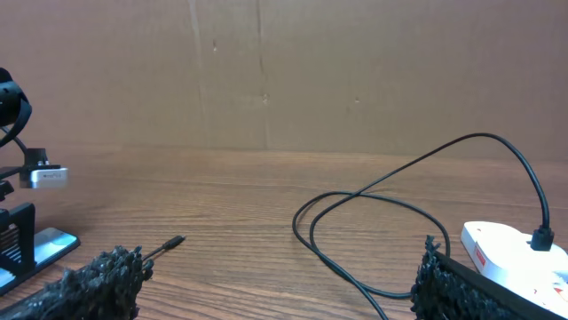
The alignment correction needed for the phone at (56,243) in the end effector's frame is 31 centimeters left and 19 centimeters down.
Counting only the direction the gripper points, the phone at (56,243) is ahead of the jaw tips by 23 centimeters.
